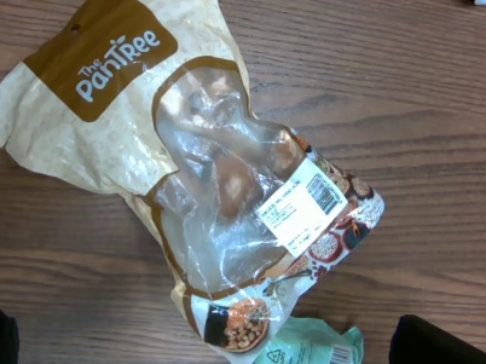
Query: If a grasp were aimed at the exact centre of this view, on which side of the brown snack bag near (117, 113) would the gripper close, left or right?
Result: right
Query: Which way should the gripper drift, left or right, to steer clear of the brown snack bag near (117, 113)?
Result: right
